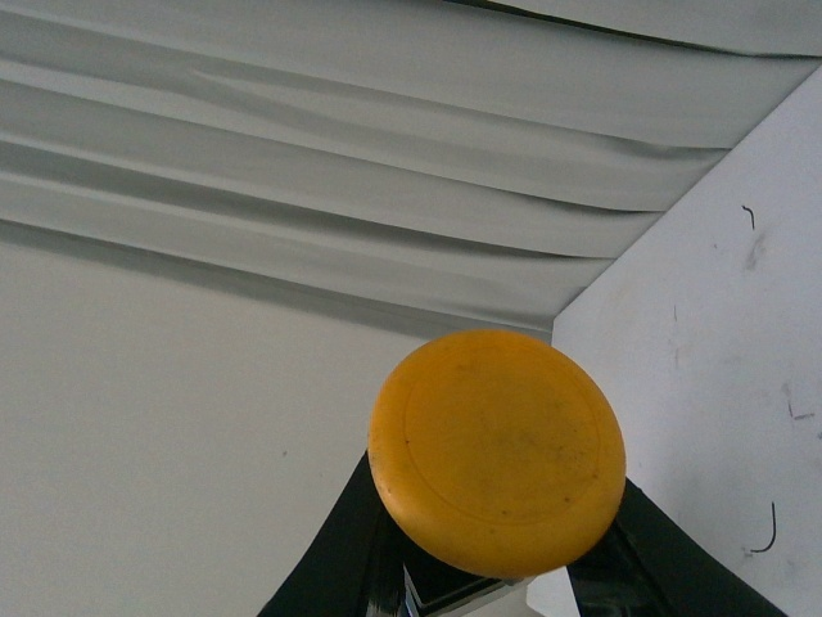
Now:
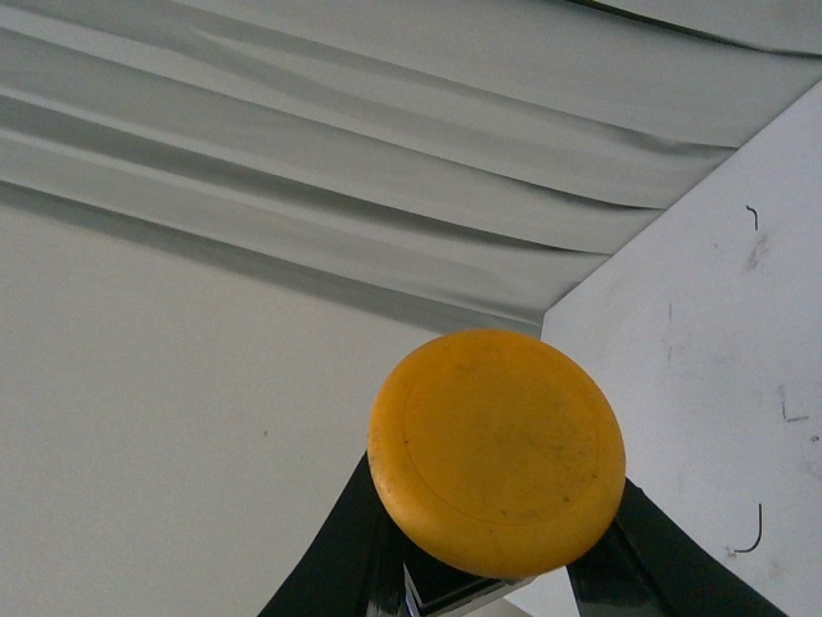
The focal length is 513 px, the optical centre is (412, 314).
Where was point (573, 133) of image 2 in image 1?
[566, 144]
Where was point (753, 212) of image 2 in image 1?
[749, 212]
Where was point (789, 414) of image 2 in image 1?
[795, 412]
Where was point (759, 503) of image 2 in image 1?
[772, 502]
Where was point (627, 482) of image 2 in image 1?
on the gripper
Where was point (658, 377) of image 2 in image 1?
[667, 379]
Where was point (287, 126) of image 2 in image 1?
[288, 155]
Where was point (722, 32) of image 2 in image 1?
[703, 42]
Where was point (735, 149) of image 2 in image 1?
[728, 150]
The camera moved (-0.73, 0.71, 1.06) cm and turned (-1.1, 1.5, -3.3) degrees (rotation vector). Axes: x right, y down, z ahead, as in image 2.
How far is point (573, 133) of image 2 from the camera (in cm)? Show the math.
Match in image 1: (566, 144)
Lens distortion: small
Corrected for the turn = (566, 144) rotated by (1.1, -1.5, 3.3) degrees = (562, 143)
Disparity in x = 562 - 573 = -11 px
Pixels from centre = 562 - 412 = 150 px
Depth = (focal length * move right - pixels from centre * move ahead) / disparity = (513 * (-0.73) - 150 * 1.06) / (-11) = (-374.49 - 159) / (-11) = -533.49 / (-11) = 48.5 cm
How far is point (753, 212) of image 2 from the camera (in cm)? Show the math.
Match in image 1: (749, 212)
Lens distortion: small
Corrected for the turn = (749, 212) rotated by (1.1, -1.5, 3.3) degrees = (737, 222)
Disparity in x = 737 - 753 = -16 px
Pixels from centre = 737 - 412 = 325 px
Depth = (focal length * move right - pixels from centre * move ahead) / disparity = (513 * (-0.73) - 325 * 1.06) / (-16) = (-374.49 - 344.5) / (-16) = -718.99 / (-16) = 44.9 cm
